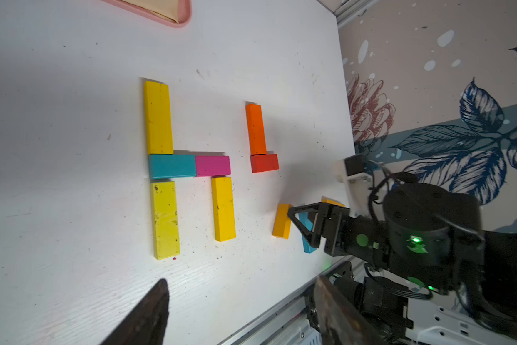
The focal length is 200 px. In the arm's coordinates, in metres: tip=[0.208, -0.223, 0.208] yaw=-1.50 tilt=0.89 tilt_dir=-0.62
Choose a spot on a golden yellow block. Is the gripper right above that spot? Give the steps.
Golden yellow block: at (224, 209)
Going straight down, the gripper lands at: (143, 240)
Error right in the picture: about 0.105 m
Error up in the picture: about 0.035 m
Picture right, in the arm's axes = (cos(yaw), sin(yaw)) = (cos(-1.50), sin(-1.50)) = (0.071, -0.997)
Picture up, in the arm's axes = (-sin(yaw), cos(yaw)) = (0.997, 0.071)
Move = error right * picture right + error up * picture up = 0.105 * (0.071, -0.997) + 0.035 * (0.997, 0.071) = (0.042, -0.102) m
Target = tip + move = (0.208, -0.223) + (0.042, -0.102) = (0.250, -0.325) m
Distance to move = sqrt(0.042^2 + (-0.102)^2) = 0.110 m
Lined up (within 0.02 m)? 0.110 >= 0.02, so no
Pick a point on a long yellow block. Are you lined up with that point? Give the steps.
Long yellow block: at (158, 118)
Going straight down, the gripper lands at: (143, 240)
Error right in the picture: about 0.002 m
Error up in the picture: about 0.143 m
Picture right, in the arm's axes = (cos(yaw), sin(yaw)) = (cos(-1.50), sin(-1.50)) = (0.071, -0.997)
Picture up, in the arm's axes = (-sin(yaw), cos(yaw)) = (0.997, 0.071)
Move = error right * picture right + error up * picture up = 0.002 * (0.071, -0.997) + 0.143 * (0.997, 0.071) = (0.143, 0.008) m
Target = tip + move = (0.208, -0.223) + (0.143, 0.008) = (0.351, -0.215) m
Distance to move = sqrt(0.143^2 + 0.008^2) = 0.143 m
Lined up (within 0.02 m)? 0.143 >= 0.02, so no
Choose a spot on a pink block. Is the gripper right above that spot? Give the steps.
Pink block: at (212, 165)
Going straight down, the gripper lands at: (143, 240)
Error right in the picture: about 0.084 m
Error up in the picture: about 0.095 m
Picture right, in the arm's axes = (cos(yaw), sin(yaw)) = (cos(-1.50), sin(-1.50)) = (0.071, -0.997)
Picture up, in the arm's axes = (-sin(yaw), cos(yaw)) = (0.997, 0.071)
Move = error right * picture right + error up * picture up = 0.084 * (0.071, -0.997) + 0.095 * (0.997, 0.071) = (0.101, -0.077) m
Target = tip + move = (0.208, -0.223) + (0.101, -0.077) = (0.309, -0.300) m
Distance to move = sqrt(0.101^2 + (-0.077)^2) = 0.127 m
Lined up (within 0.02 m)? 0.127 >= 0.02, so no
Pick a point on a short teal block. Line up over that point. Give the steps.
Short teal block: at (171, 165)
Going straight down, the gripper lands at: (143, 240)
Error right in the picture: about 0.023 m
Error up in the picture: about 0.088 m
Picture right, in the arm's axes = (cos(yaw), sin(yaw)) = (cos(-1.50), sin(-1.50)) = (0.071, -0.997)
Picture up, in the arm's axes = (-sin(yaw), cos(yaw)) = (0.997, 0.071)
Move = error right * picture right + error up * picture up = 0.023 * (0.071, -0.997) + 0.088 * (0.997, 0.071) = (0.089, -0.017) m
Target = tip + move = (0.208, -0.223) + (0.089, -0.017) = (0.297, -0.240) m
Distance to move = sqrt(0.089^2 + (-0.017)^2) = 0.091 m
Already lined up (within 0.02 m)? 0.091 >= 0.02, so no
